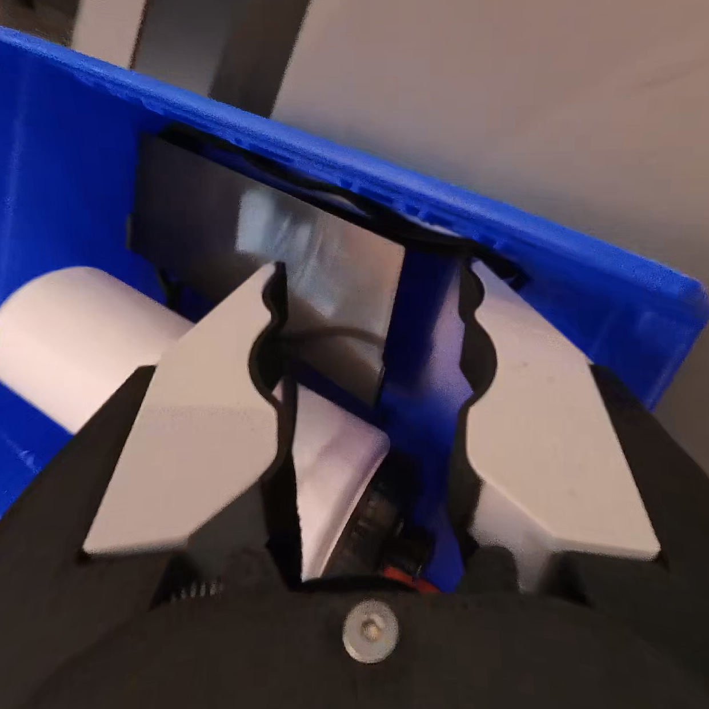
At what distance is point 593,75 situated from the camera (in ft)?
0.521

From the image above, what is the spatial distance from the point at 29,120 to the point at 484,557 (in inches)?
10.67

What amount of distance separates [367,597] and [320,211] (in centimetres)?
15.8

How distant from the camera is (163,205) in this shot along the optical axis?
0.248 m

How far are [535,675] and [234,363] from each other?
6.9cm

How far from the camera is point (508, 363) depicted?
0.091m

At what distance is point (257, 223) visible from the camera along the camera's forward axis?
208 mm

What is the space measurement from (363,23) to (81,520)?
0.736 feet

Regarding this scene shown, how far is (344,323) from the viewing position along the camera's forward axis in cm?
19.5

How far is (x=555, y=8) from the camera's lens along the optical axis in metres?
0.160

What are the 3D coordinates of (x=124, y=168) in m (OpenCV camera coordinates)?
(-0.130, -0.108, 0.258)

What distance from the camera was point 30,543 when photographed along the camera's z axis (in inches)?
2.60

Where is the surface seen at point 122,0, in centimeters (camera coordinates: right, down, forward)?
(-14.5, -22.3, 27.4)

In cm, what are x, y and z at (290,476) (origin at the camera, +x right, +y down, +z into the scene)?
(-1.1, 2.0, 8.0)

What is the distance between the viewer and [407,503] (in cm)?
18.8

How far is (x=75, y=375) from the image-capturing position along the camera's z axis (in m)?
0.202
